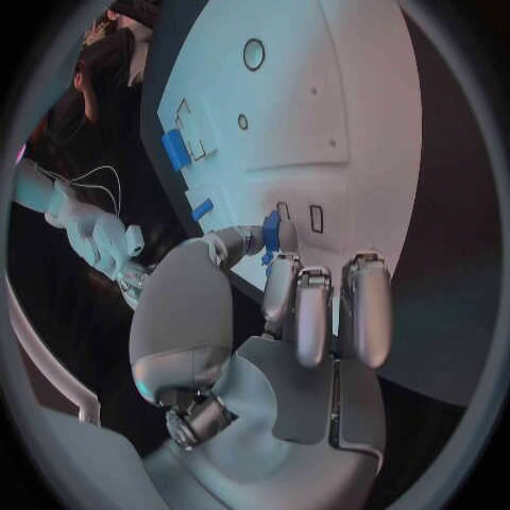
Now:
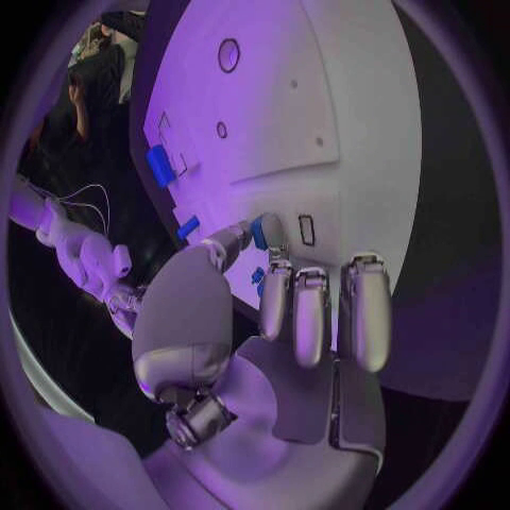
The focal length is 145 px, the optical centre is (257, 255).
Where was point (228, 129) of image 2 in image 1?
[250, 121]
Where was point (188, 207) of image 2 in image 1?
[203, 190]
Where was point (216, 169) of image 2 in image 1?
[234, 157]
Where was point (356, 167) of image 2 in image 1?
[363, 168]
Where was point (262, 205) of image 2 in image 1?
[277, 194]
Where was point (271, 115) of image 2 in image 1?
[291, 115]
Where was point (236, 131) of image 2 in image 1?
[257, 124]
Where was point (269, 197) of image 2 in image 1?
[284, 186]
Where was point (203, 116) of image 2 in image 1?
[224, 107]
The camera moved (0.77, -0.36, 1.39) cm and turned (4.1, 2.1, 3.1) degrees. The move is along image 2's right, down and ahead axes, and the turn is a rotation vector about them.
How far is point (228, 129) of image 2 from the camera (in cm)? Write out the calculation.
In image 1: (250, 121)
Lens distortion: too large to triangulate
Estimated depth ≈ 10.1 cm
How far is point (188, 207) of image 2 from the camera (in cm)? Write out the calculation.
In image 1: (203, 190)
Lens distortion: too large to triangulate
Estimated depth ≈ 24.4 cm
